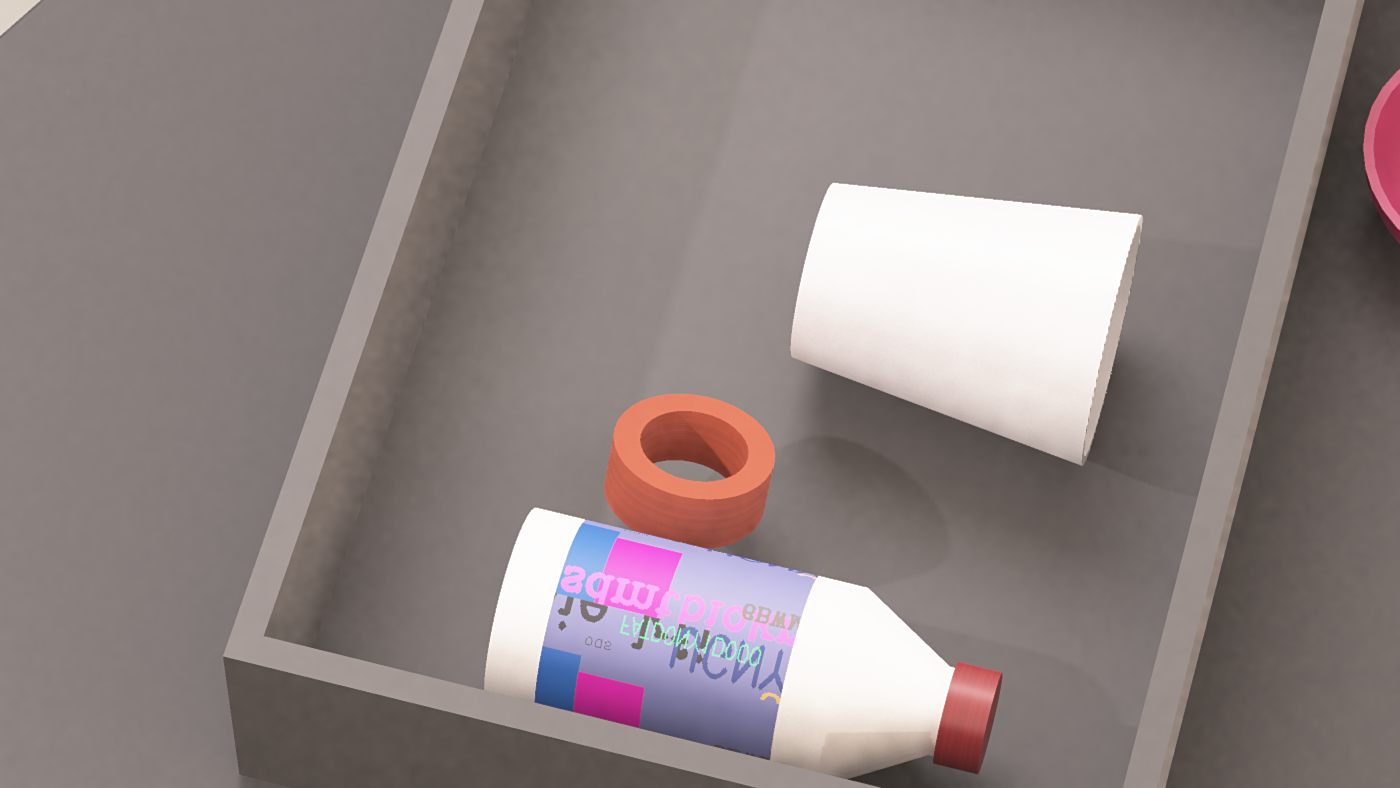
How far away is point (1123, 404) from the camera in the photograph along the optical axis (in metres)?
1.701

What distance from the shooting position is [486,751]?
1582 millimetres

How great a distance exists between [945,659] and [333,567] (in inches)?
7.15

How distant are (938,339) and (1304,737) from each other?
15.8 cm

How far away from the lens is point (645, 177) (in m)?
1.739

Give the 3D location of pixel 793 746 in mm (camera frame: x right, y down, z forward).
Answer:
(26, 100, 1597)

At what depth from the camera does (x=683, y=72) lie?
1.759m

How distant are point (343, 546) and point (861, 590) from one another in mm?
161

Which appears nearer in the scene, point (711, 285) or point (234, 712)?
point (234, 712)

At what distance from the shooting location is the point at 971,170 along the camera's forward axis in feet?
5.714

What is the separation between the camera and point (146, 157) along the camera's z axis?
5.724 ft

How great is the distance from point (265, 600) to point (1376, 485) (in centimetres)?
34.3

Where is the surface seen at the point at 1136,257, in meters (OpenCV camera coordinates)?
(0.131, -0.041, 1.692)

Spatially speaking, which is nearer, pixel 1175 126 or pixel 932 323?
pixel 932 323

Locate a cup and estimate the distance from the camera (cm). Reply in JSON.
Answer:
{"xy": [971, 307], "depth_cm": 164.0}

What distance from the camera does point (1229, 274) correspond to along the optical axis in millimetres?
1724

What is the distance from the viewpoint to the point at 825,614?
1599mm
